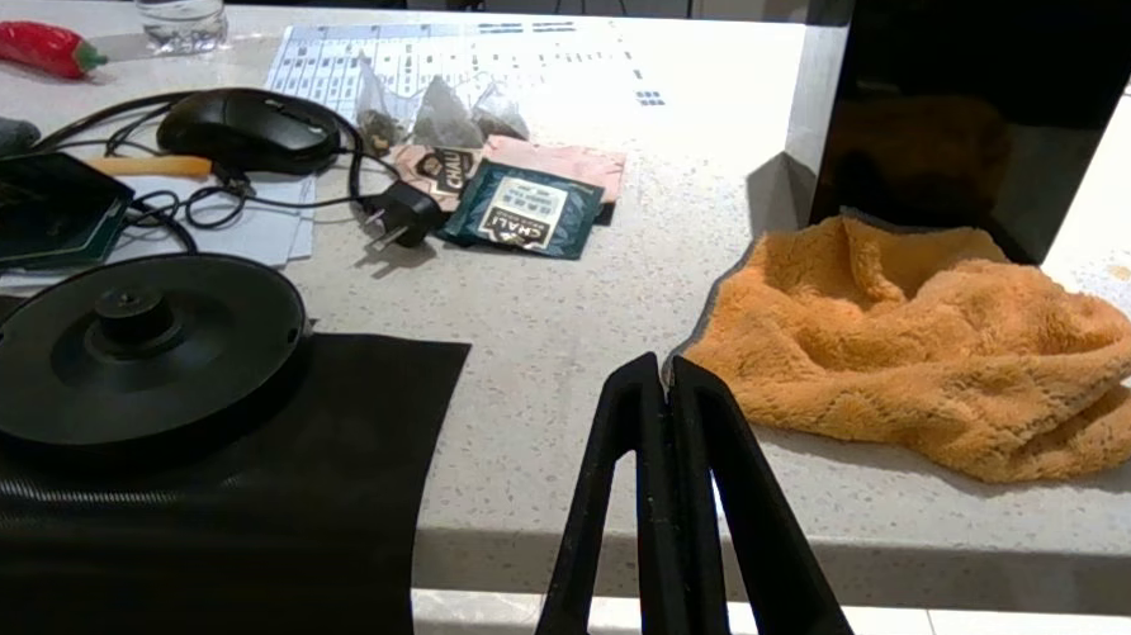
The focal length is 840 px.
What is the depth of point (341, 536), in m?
0.31
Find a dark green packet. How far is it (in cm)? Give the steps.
Pixel: (526, 211)
Endpoints: (459, 199), (590, 228)
Apparent span = √((590 − 459)² + (228 − 199)²) = 134 px
True span ≈ 7.5 cm
Distance = focal length × true span ÷ apparent span = 840 × 7.5 ÷ 134 = 47.0 cm
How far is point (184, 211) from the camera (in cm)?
46.8
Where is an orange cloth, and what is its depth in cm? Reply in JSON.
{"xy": [881, 337], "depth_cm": 36.9}
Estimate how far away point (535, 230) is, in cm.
46.1
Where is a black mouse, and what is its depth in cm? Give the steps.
Pixel: (263, 131)
Endpoints: (167, 112), (340, 150)
Apparent span = √((340 − 167)² + (150 − 112)²) = 177 px
True span ≈ 10.4 cm
Distance = focal length × true span ÷ apparent span = 840 × 10.4 ÷ 177 = 49.4 cm
